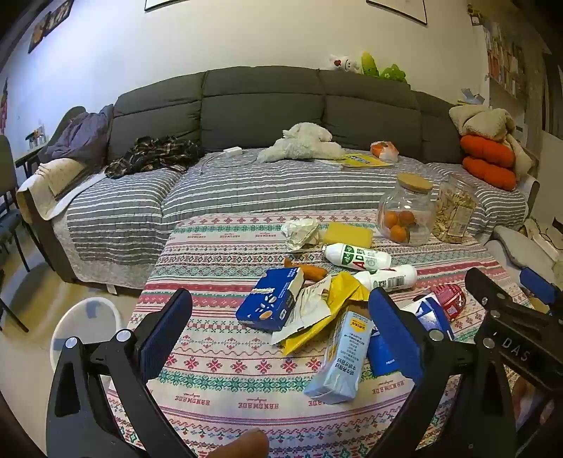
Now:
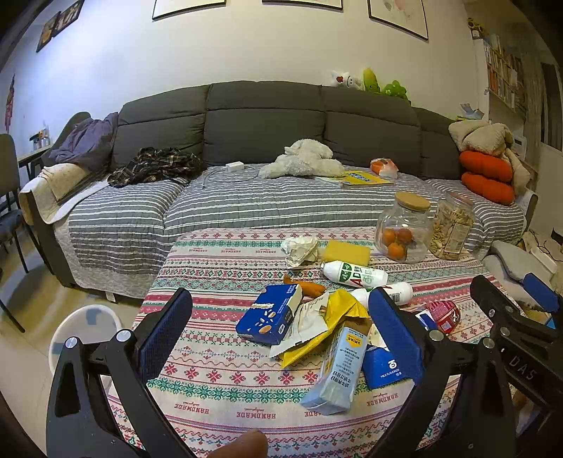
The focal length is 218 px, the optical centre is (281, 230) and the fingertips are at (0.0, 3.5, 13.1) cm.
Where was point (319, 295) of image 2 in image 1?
[321, 278]
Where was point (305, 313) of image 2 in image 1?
[307, 297]
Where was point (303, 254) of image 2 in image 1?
[304, 237]
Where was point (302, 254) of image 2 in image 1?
[303, 237]
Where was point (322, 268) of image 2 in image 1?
[324, 251]
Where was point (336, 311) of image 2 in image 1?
[339, 295]
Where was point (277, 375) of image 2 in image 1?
[279, 363]
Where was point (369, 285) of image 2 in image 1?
[372, 267]
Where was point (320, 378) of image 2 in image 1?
[323, 365]
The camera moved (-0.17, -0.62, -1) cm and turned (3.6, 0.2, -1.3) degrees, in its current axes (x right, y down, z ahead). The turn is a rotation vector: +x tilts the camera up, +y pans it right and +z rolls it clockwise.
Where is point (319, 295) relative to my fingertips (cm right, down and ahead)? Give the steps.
Same point in image 1: (321, 278)
Lens distortion: small
Corrected for the turn = (321, 278) rotated by (-3.6, -0.2, 1.3) degrees = (320, 293)
Shift in y = 293 - 295 = -2 px, too small to triangulate
Depth by eye ~ 32.3 cm
Right of the camera ~ 5.9 cm
Down from the camera ~ 10.0 cm
From the fingertips = (right, down, depth) - fingertips = (5.9, 10.0, 32.3) - (0.0, 3.5, 13.1) = (5.9, 6.5, 19.2) cm
If I closed now, would that point be between the fingertips? no
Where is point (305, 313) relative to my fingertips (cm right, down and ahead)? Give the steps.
Same point in image 1: (307, 297)
Lens distortion: small
Corrected for the turn = (307, 297) rotated by (-3.6, -0.2, 1.3) degrees = (305, 313)
Shift in x = 305 - 305 = 0 px, too small to triangulate
Depth by eye ~ 25.9 cm
Right of the camera ~ 3.0 cm
Down from the camera ~ 10.4 cm
From the fingertips = (right, down, depth) - fingertips = (3.0, 10.4, 25.9) - (0.0, 3.5, 13.1) = (3.0, 6.9, 12.8) cm
If I closed now, would that point be between the fingertips? no
